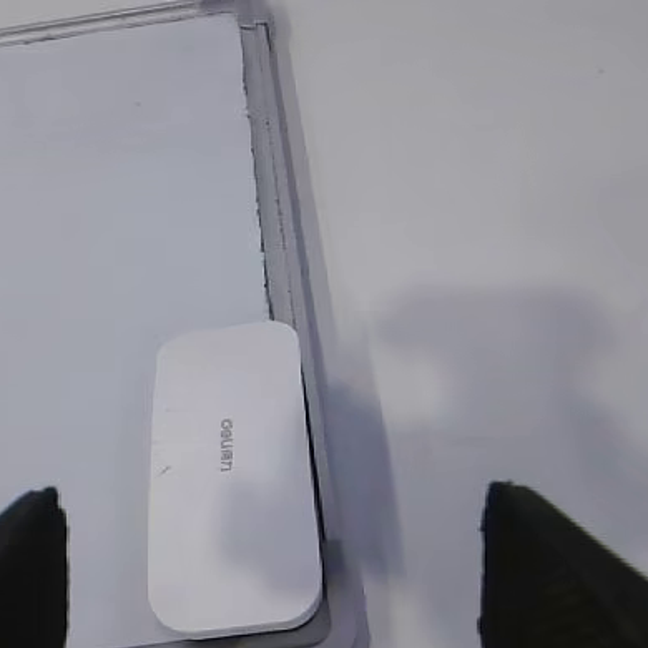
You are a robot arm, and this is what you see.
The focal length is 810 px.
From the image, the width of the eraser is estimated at 6.1cm.
